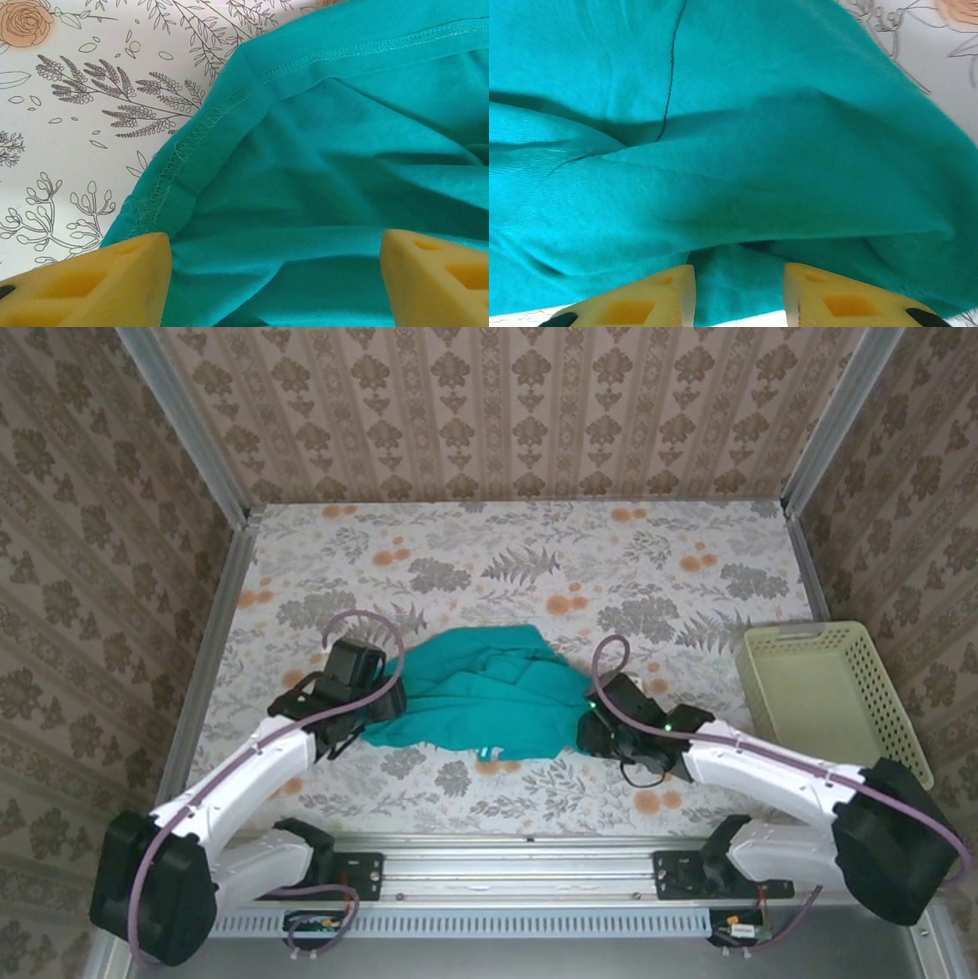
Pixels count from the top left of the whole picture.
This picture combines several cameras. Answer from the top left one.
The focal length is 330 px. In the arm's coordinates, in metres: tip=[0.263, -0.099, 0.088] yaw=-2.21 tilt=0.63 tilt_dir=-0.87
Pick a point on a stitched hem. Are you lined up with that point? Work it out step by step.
Stitched hem: pixel (250, 85)
Spot straight below the gripper: (252, 218)
Gap right in the picture ≈ -0.003 m
Gap up in the picture ≈ 0.065 m
Picture right, in the arm's axes = (cos(yaw), sin(yaw)) = (cos(-2.21), sin(-2.21)) = (-0.597, -0.803)
Picture up, in the arm's axes = (-sin(yaw), cos(yaw)) = (0.803, -0.597)
Move = gap right × picture right + gap up × picture up = -0.003 × (-0.597, -0.803) + 0.065 × (0.803, -0.597) = (0.054, -0.036) m
Goal = tip + move = (0.263, -0.099) + (0.054, -0.036) = (0.317, -0.135) m
Length of the move = √(0.054² + (-0.036)²) = 0.065 m
Lined up (within 0.02 m)? 0.065 ≥ 0.02, so no
